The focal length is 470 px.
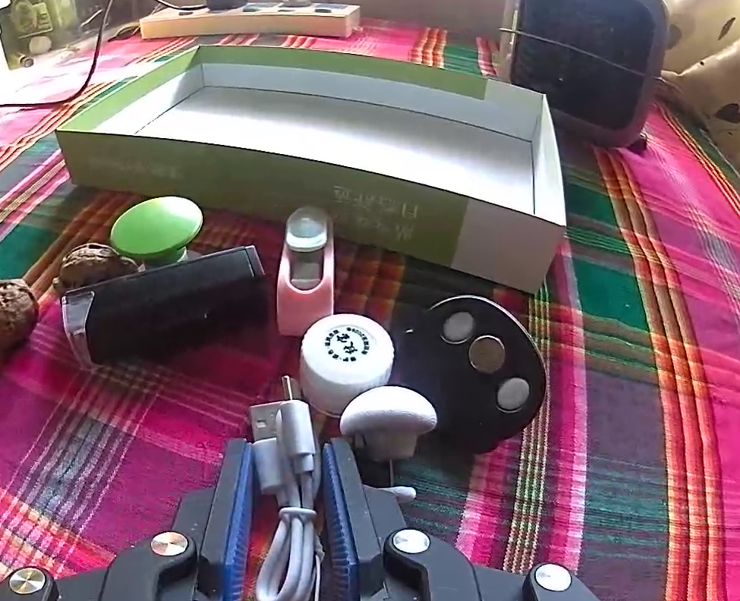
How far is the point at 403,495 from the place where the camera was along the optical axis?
0.371 feet

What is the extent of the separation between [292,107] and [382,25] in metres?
0.30

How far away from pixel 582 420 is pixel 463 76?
21.3 centimetres

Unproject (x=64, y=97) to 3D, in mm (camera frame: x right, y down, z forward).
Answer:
(-256, -187, 318)

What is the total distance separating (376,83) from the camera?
281 mm

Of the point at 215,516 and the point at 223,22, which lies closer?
the point at 215,516

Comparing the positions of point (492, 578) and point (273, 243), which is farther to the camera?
point (273, 243)

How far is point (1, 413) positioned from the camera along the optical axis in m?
0.12

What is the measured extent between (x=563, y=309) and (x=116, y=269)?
0.17 m

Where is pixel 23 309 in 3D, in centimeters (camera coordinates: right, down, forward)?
(-12.2, 0.1, 13.4)

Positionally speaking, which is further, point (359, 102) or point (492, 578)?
point (359, 102)

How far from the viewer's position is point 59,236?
0.612ft

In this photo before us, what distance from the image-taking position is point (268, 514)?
4.44 inches

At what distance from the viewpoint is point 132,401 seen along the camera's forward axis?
0.436ft

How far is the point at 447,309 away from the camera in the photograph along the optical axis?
0.478 feet

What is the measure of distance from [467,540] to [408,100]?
0.841 ft

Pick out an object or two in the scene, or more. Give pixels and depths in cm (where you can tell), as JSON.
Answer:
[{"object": "box", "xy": [507, 245], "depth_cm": 17.2}, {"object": "white cable", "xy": [291, 503]}]

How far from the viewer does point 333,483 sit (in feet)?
0.32
